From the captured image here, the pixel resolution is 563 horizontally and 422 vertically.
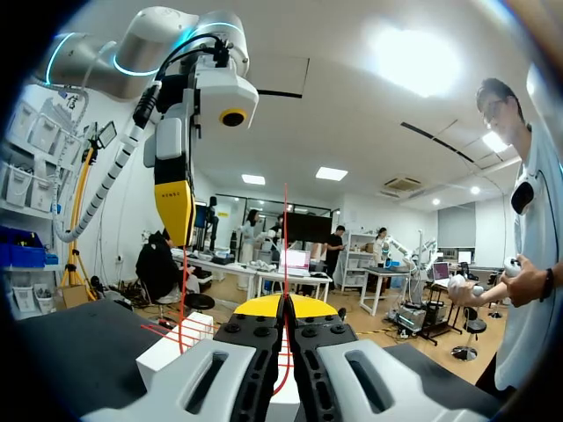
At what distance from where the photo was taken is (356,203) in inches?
189.41

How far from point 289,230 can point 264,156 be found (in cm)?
180.3

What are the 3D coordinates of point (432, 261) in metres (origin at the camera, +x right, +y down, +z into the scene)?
(2.346, 0.748, 2.220)

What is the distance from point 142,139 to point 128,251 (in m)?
1.81

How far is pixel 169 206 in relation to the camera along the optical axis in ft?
0.38

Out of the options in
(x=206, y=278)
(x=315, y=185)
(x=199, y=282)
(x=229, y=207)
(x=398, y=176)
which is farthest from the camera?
(x=229, y=207)

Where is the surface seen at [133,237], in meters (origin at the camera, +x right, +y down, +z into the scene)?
(-2.477, 0.371, 2.238)

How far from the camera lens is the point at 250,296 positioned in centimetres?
188.5

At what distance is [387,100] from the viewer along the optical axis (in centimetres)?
146.8

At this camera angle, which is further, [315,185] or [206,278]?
[315,185]

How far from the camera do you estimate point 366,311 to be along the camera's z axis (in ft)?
8.88

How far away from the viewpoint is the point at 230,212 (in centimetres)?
554.9

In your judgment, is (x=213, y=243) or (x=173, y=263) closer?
(x=173, y=263)

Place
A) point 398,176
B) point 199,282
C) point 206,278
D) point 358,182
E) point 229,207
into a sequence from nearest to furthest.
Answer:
1. point 199,282
2. point 206,278
3. point 398,176
4. point 358,182
5. point 229,207

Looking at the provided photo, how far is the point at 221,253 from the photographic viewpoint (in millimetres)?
1985

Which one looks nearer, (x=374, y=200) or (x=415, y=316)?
(x=415, y=316)

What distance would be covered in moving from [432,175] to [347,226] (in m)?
2.58

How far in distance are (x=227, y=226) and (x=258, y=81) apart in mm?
4517

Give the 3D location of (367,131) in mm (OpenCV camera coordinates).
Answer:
(1080, -1111, 2120)

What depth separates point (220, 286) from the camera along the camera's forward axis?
3.36m

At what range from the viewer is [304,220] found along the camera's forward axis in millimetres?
2306

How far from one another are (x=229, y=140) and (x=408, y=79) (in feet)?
9.24

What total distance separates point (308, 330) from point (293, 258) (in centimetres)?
221.1
